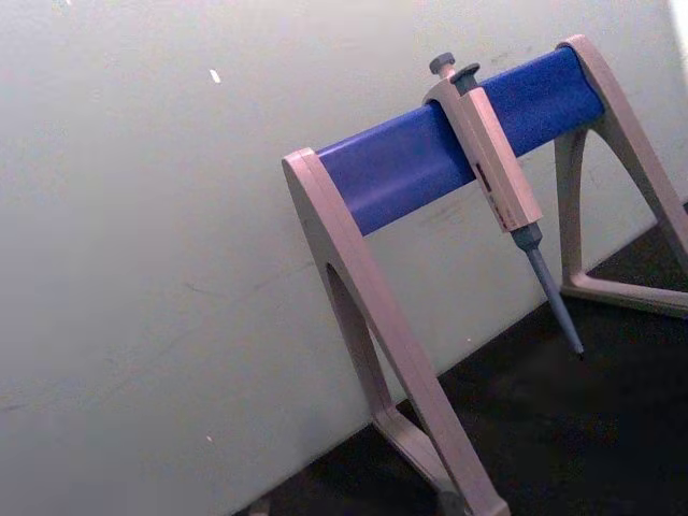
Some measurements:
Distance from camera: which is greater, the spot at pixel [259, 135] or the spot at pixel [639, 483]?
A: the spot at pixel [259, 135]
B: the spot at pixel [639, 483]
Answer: A
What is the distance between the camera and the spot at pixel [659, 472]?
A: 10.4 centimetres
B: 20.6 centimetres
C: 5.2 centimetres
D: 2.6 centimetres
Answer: B
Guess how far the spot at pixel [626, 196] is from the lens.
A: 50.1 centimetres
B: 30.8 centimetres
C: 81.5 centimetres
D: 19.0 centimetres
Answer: A
